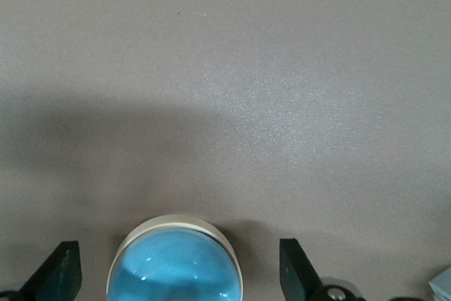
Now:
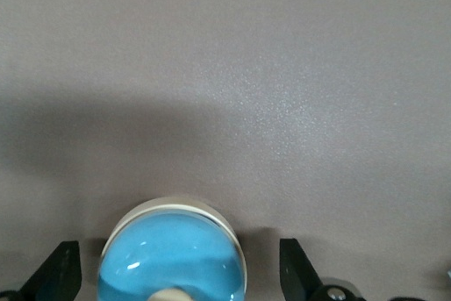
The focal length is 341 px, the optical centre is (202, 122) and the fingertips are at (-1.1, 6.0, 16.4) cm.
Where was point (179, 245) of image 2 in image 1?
[181, 261]
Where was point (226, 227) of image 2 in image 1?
[224, 243]
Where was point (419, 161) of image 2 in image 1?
[406, 171]
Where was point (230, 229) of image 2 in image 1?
[227, 244]
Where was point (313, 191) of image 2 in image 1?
[308, 191]
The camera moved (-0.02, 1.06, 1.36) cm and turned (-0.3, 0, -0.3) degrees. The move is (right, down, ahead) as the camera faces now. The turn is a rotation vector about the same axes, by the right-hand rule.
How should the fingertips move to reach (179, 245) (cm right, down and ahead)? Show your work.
Same point in image 1: (181, 261)
Lens distortion: small
With the camera's turn undone = (181, 261) rotated by (0.3, 0, 0.3) degrees = (180, 259)
Shift in y = 259 − 245 = 14 px
Pixels from centre = 259 − 122 = 137 px
Depth = (focal length × move down − pixels from centre × move ahead) ÷ shift = (341 × 1.06 − 137 × 1.36) ÷ 14 = (361.46 − 186.32) ÷ 14 = 175.14 ÷ 14 = 12.5 cm
Right of the camera = (x − centre x) × depth ÷ focal length = (179 − 202) × 12.5 ÷ 341 = -0.8 cm
Down from the camera = (y − centre y) × depth ÷ focal length = (245 − 122) × 12.5 ÷ 341 = 4.5 cm
From the fingertips = (right, down, depth) − fingertips = (-0.8, 4.5, 12.5) − (-1.1, 6.0, 16.4) = (0.3, -1.5, -3.9) cm
Is that point where the fingertips would close? no
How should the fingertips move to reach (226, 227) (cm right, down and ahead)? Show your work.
Same point in image 1: (224, 243)
Lens distortion: small
With the camera's turn undone = (224, 243) rotated by (0.3, 0, 0.3) degrees = (223, 241)
Shift in y = 241 − 227 = 14 px
Pixels from centre = 241 − 122 = 119 px
Depth = (focal length × move down − pixels from centre × move ahead) ÷ shift = (341 × 1.06 − 119 × 1.36) ÷ 14 = (361.46 − 161.84) ÷ 14 = 199.62 ÷ 14 = 14.3 cm
Right of the camera = (x − centre x) × depth ÷ focal length = (226 − 202) × 14.3 ÷ 341 = 1.0 cm
Down from the camera = (y − centre y) × depth ÷ focal length = (227 − 122) × 14.3 ÷ 341 = 4.4 cm
From the fingertips = (right, down, depth) − fingertips = (1.0, 4.4, 14.3) − (-1.1, 6.0, 16.4) = (2.1, -1.6, -2.1) cm
Is that point where the fingertips would close? maybe
